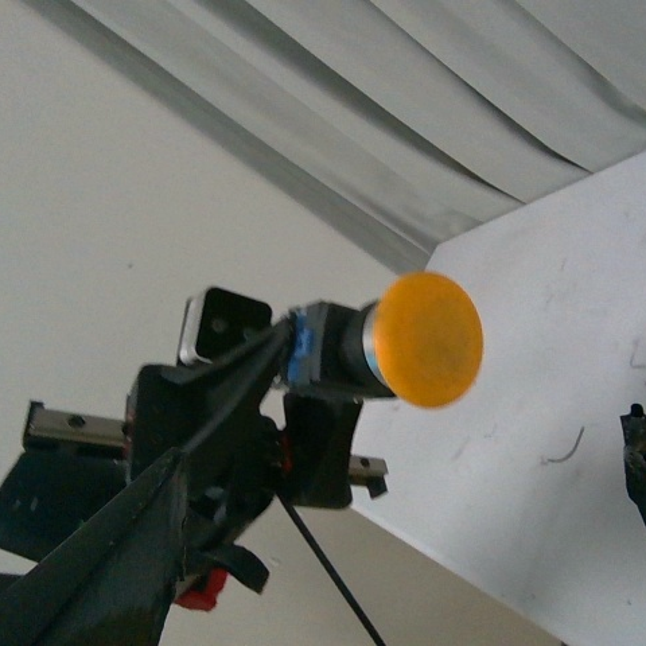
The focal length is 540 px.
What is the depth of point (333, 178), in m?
0.913
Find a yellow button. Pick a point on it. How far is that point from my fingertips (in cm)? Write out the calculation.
Where the fingertips would meet: at (385, 449), depth ≈ 10.0 cm
Yellow button: at (427, 329), depth ≈ 14.4 cm
Ahead = object depth − fingertip depth = 14.4 − 10.0 = 4.4 cm
Right of the fingertips ≈ 1.5 cm
Down from the fingertips ≈ -2.3 cm
Total distance = √(ahead² + right² + down²) = √(4.4² + 1.5² + (-2.3)²) = 5.2 cm
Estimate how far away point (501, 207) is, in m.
0.789
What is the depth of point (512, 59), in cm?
53.7
